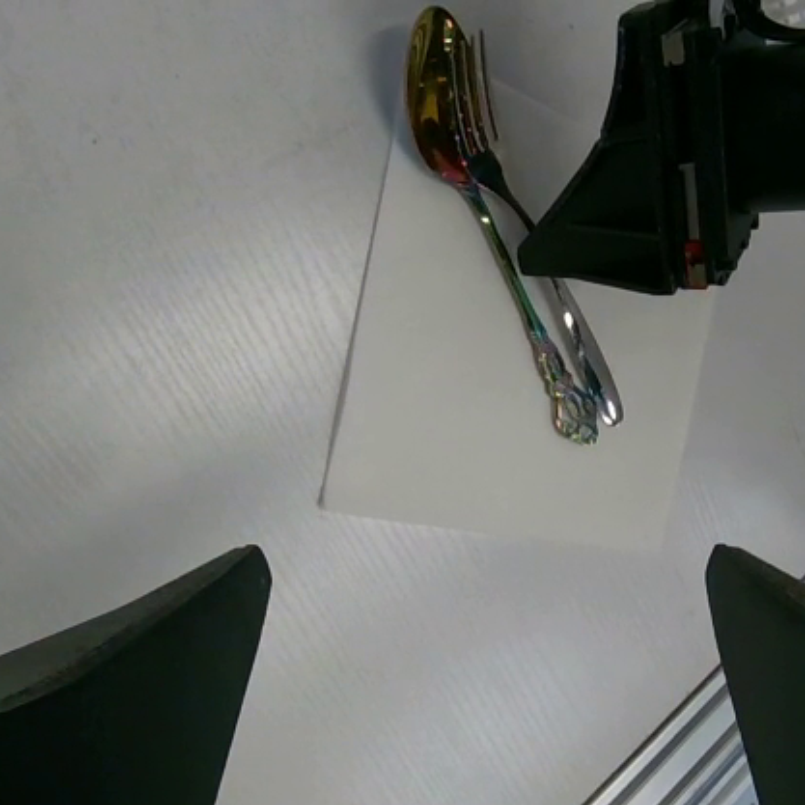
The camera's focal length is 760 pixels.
Measuring horizontal pixel position from the image's left edge, is the aluminium rail near (701, 730) nearer to that edge than the gold-bowled spoon near (441, 87)?
=> no
A rangefinder aimed at the aluminium rail near (701, 730) accidentally measured the gold-bowled spoon near (441, 87) instead. Is the resulting reading for the aluminium rail near (701, 730) too high or too low?
=> too low
A cursor meant for the gold-bowled spoon near (441, 87) was placed on the aluminium rail near (701, 730) by mistake. Which direction, as seen in this photo, corrects it: left or right?
=> left
When the gripper slides sideways to push the dark fork near (585, 358), which side of the gripper trails, left or right, from the camera's view?
=> left
When handing tools across in bottom-to-top image order, which of the gold-bowled spoon near (441, 87) or the dark fork near (585, 358) passes over first?
=> the dark fork
If each half of the frame held a separate inventory, which half's inventory, left or right, would be missing the dark fork near (585, 358)?
=> left
